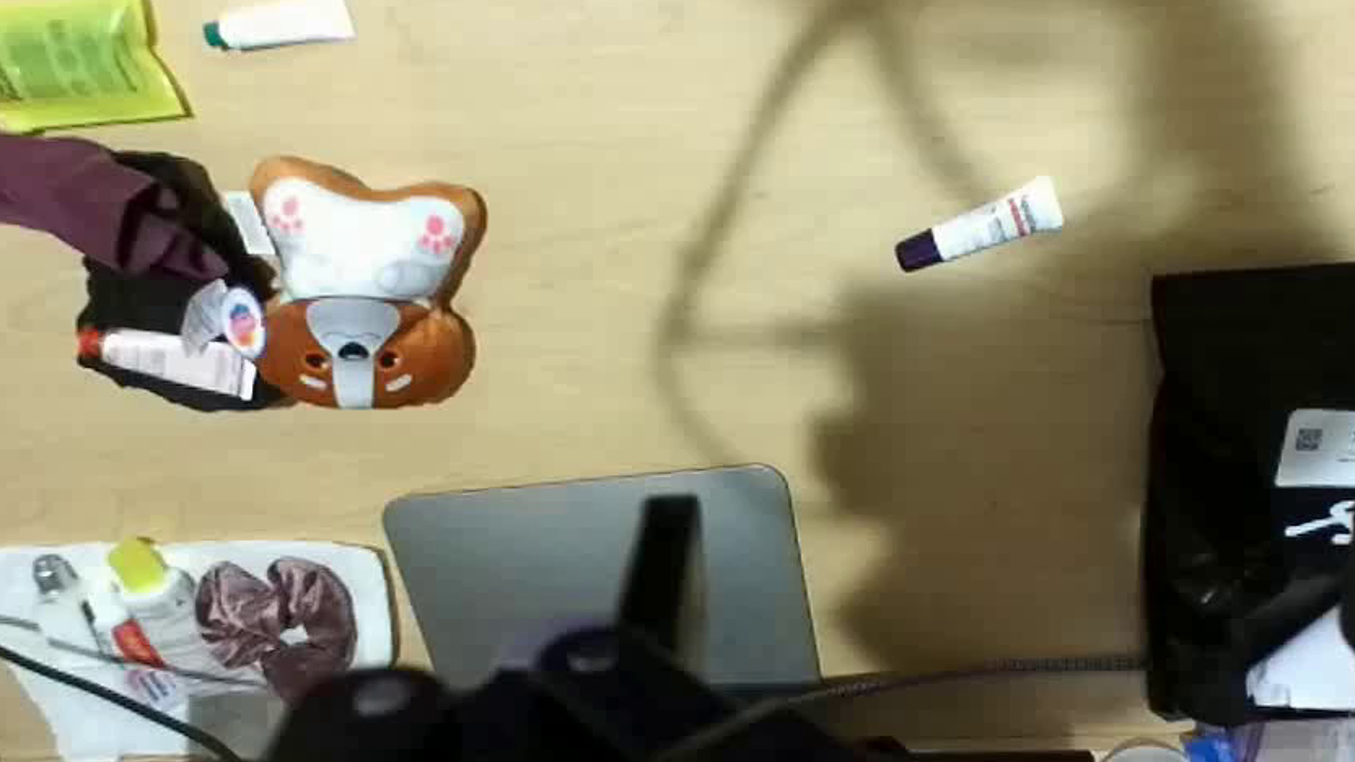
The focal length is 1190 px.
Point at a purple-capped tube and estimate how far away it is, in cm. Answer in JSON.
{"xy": [981, 222], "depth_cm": 60.4}
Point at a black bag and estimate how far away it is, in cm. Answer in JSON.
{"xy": [1274, 326], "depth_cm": 60.2}
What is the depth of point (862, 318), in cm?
63.8
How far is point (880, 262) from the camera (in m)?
0.622
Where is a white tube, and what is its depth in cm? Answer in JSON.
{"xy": [285, 18], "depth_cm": 57.3}
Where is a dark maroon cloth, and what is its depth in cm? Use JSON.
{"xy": [61, 188], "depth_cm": 57.4}
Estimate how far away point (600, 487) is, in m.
0.694
